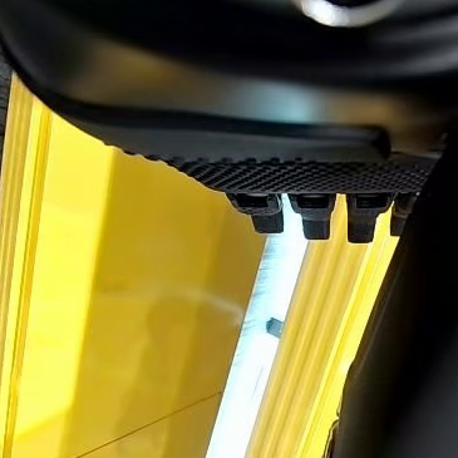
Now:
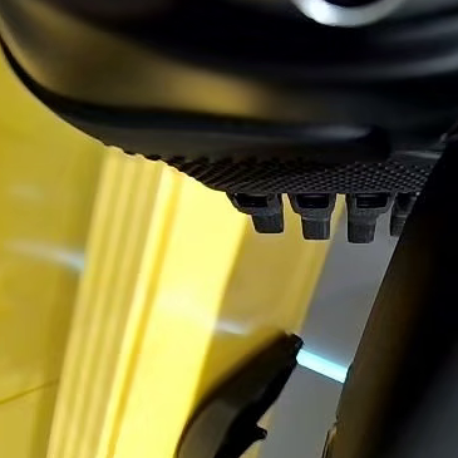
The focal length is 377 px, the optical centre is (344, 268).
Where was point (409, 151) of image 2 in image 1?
on the gripper
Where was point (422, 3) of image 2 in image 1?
on the gripper
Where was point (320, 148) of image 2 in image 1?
on the gripper
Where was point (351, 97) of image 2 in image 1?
on the gripper
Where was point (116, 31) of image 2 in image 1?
on the gripper
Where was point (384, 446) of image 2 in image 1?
on the gripper
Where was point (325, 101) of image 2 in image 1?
on the gripper
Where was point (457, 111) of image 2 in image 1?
on the gripper
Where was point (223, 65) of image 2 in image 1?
on the gripper
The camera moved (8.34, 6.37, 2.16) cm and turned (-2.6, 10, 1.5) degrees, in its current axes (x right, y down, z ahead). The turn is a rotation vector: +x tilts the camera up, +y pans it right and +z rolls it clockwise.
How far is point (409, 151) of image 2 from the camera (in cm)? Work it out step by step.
Match in image 1: it moves with the camera, so can't triangulate
Depth ≈ 6.3 cm
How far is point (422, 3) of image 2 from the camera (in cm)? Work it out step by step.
Match in image 1: it moves with the camera, so can't triangulate
Depth ≈ 4.1 cm
